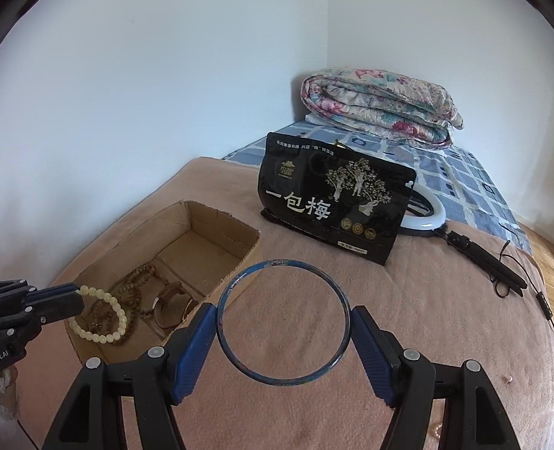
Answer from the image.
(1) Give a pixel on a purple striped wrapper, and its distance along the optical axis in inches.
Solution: I don't see a purple striped wrapper.
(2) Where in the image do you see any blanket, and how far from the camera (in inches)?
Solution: (430, 304), 10.2 inches
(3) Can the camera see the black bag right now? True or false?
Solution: true
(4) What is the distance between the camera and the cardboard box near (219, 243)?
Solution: The camera is 13.6 inches from the cardboard box near (219, 243).
